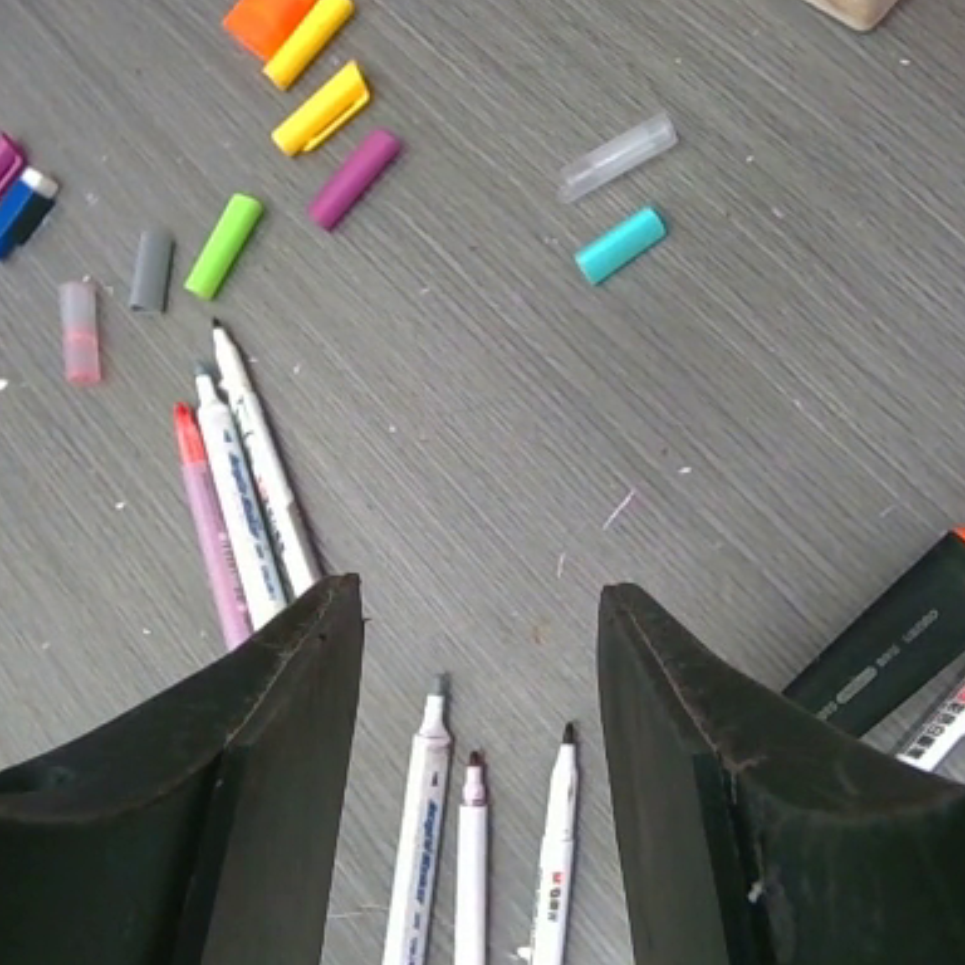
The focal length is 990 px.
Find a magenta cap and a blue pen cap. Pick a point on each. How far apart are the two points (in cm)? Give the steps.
Magenta cap: at (380, 147), depth ≈ 35.7 cm
Blue pen cap: at (642, 232), depth ≈ 32.8 cm
Difference across the image ≈ 9.8 cm
Depth difference = 35.7 − 32.8 = 2.9 cm
Distance = √(difference across the image² + depth difference²) = √(9.8² + 2.9²) = 10.2 cm
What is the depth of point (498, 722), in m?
0.325
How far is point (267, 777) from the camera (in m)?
0.087
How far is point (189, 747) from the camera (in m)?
0.083
